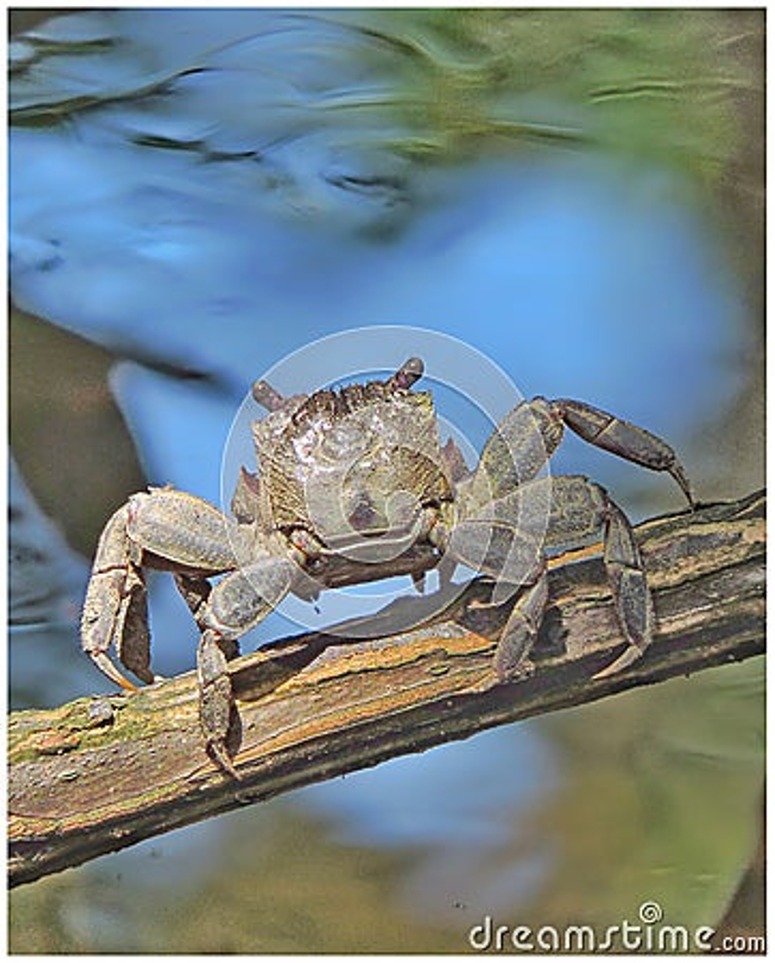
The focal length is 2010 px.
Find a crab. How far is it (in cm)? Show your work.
Location: (369, 525)
Edge pixels: (90, 581), (681, 469)
Span in the image = sqrt((681 - 90)^2 + (581 - 469)^2) = 602 px
Real span: about 9.8 cm
Depth = focal length * real span / span in the image = 2010 * 9.8 / 602 = 32.7 cm
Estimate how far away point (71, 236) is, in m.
0.383
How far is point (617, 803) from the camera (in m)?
0.377
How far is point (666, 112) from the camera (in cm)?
38.2
